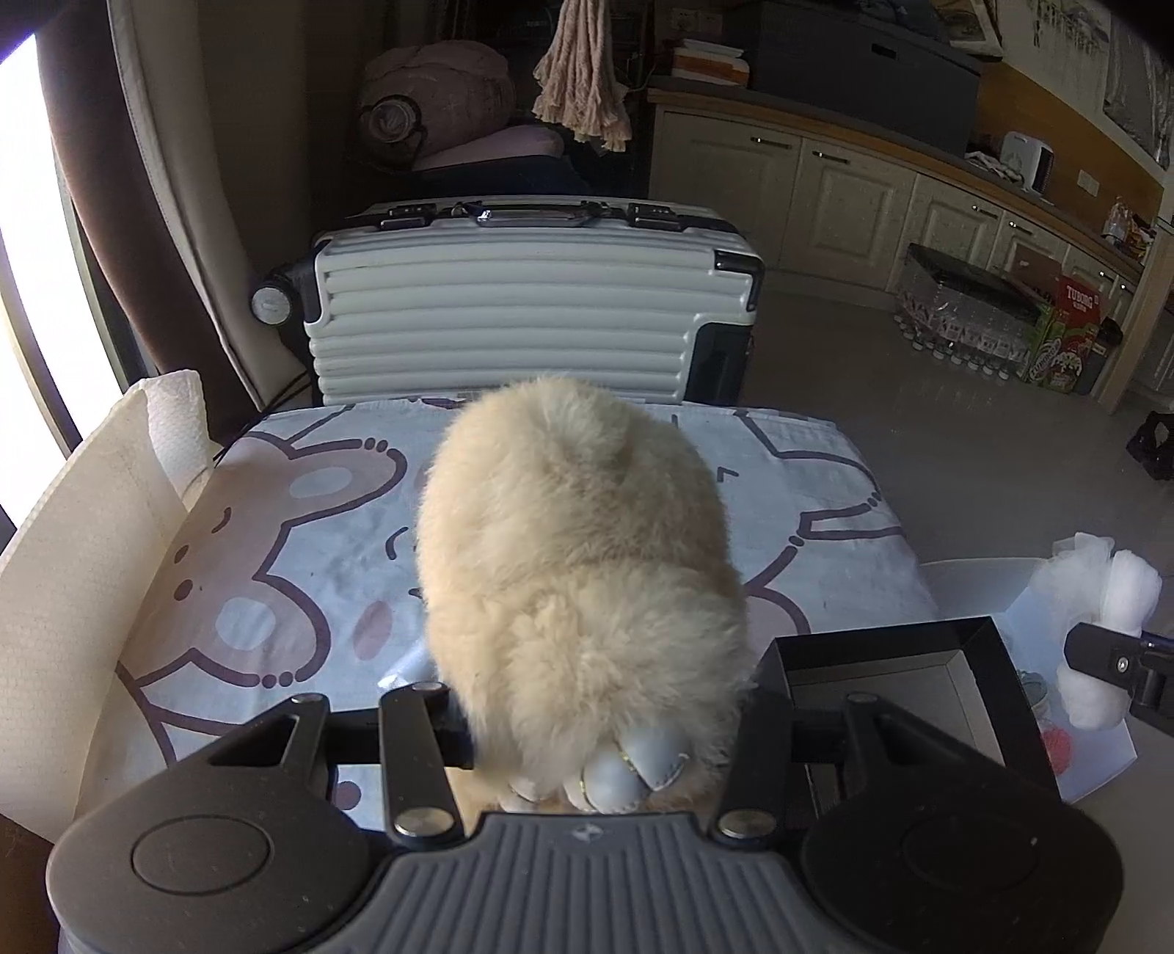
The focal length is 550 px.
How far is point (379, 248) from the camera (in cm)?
45.5
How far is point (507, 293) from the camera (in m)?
0.500
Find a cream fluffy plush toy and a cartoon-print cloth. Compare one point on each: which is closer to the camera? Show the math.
Cream fluffy plush toy: pixel (580, 584), depth ≈ 10.1 cm
Cartoon-print cloth: pixel (283, 588), depth ≈ 40.7 cm
Compare the depths: 10.1 < 40.7
Answer: cream fluffy plush toy
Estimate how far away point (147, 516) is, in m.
0.403
